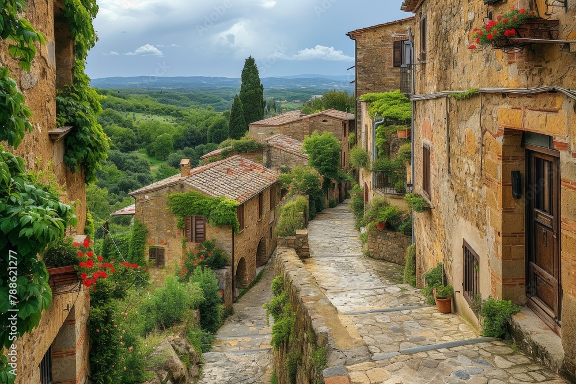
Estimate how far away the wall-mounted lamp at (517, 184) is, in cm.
546.9
